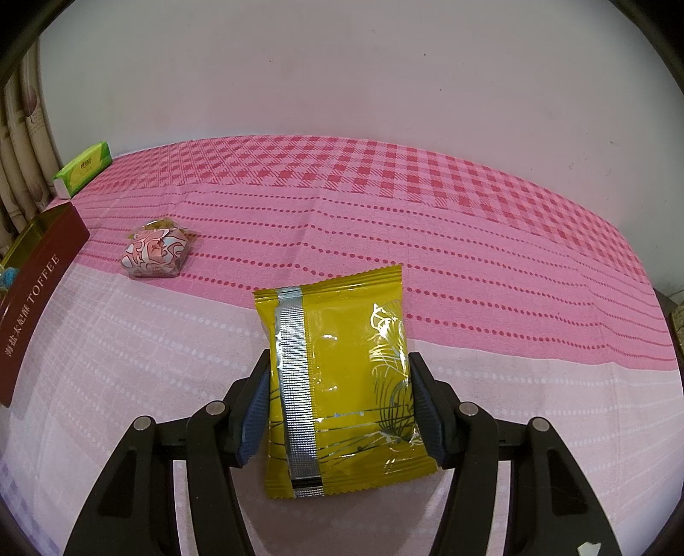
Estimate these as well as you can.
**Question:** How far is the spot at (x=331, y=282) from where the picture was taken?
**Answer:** 11.9 cm

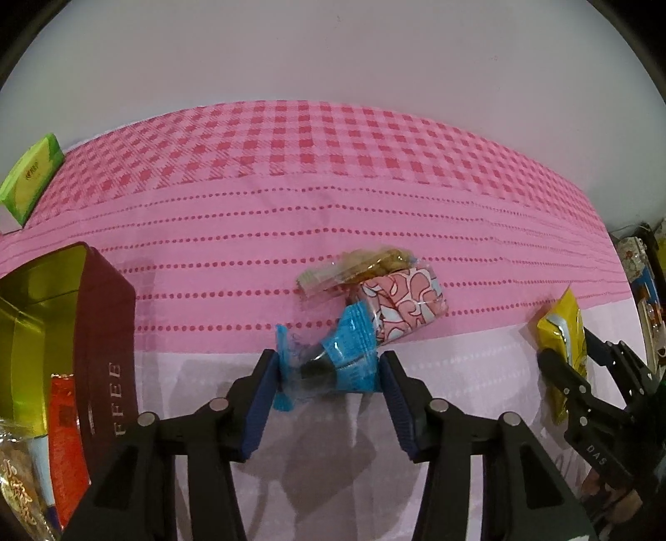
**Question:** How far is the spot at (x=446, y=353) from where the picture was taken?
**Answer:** 13.8 cm

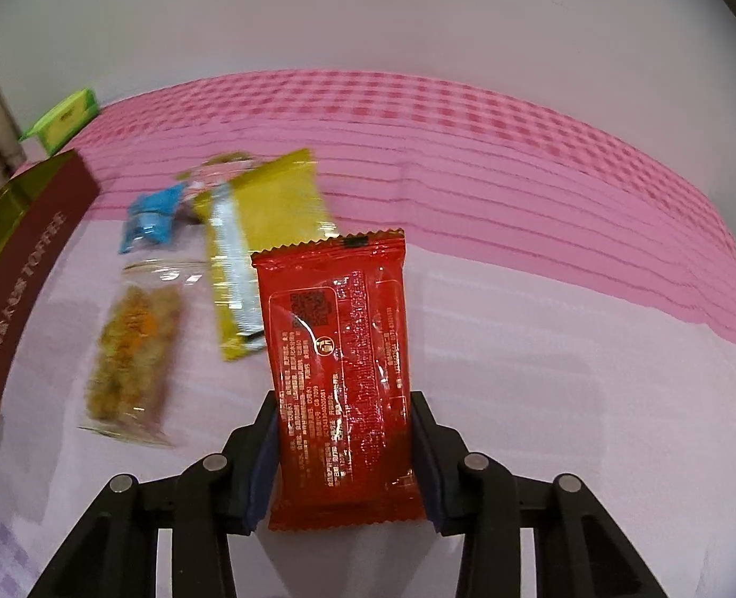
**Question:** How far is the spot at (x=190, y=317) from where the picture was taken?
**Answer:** 14.6 cm

